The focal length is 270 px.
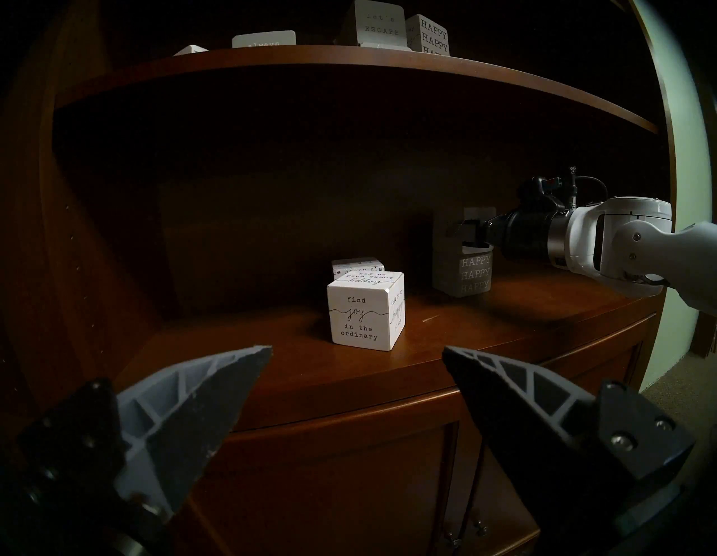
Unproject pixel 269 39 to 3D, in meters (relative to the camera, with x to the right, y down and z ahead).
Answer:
(-0.100, -0.276, 0.273)

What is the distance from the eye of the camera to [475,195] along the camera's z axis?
579 millimetres

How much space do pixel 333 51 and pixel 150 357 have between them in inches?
15.72

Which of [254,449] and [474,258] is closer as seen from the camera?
[254,449]

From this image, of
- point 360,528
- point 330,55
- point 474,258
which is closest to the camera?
point 330,55

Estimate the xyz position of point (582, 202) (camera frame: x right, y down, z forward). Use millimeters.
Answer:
(508, -166, 541)

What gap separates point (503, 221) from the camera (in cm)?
36.2

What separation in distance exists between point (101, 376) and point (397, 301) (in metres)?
0.345

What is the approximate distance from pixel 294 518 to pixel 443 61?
0.547 metres

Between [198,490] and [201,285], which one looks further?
[201,285]

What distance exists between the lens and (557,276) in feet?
1.758

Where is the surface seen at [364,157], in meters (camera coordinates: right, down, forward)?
(0.017, -0.226, 0.509)

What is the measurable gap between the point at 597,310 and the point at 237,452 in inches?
19.98

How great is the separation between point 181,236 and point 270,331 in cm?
25.6

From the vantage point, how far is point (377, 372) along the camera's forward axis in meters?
0.273

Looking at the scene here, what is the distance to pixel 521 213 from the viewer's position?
35.4 centimetres

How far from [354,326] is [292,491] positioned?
8.20 inches

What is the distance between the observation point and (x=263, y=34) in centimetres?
27.0

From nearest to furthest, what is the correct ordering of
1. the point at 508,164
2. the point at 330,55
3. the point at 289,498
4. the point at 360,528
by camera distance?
the point at 330,55 < the point at 289,498 < the point at 360,528 < the point at 508,164

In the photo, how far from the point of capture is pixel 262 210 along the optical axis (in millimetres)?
489

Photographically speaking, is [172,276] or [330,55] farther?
[172,276]

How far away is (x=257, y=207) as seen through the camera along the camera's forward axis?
0.486m

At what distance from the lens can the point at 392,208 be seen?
54.5 centimetres
